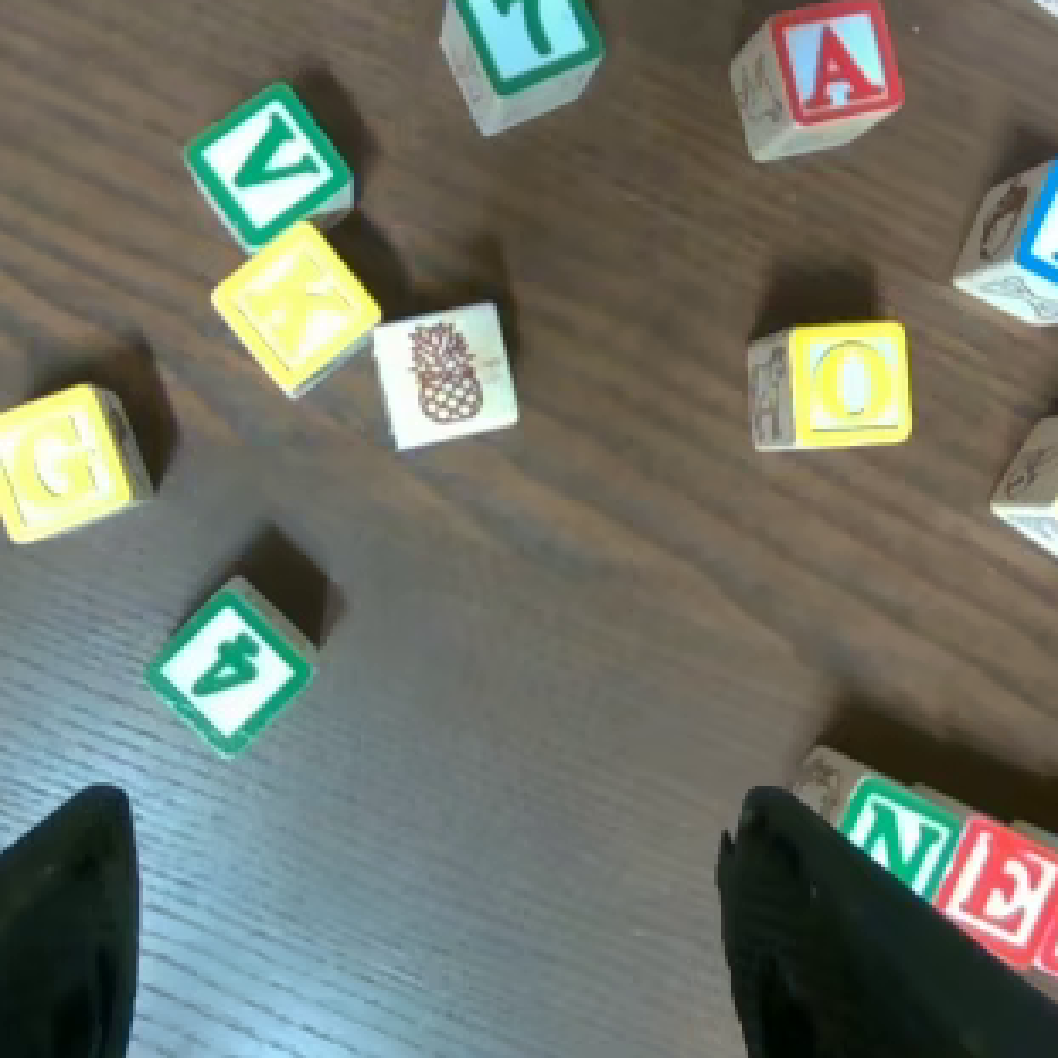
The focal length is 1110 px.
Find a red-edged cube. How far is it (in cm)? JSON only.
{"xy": [818, 86], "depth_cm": 27.1}
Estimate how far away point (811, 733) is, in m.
0.299
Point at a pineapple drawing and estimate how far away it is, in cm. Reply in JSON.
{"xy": [440, 352], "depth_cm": 26.4}
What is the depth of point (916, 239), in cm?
30.3
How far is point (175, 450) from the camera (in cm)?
29.0
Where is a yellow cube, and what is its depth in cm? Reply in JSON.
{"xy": [297, 307], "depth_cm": 26.2}
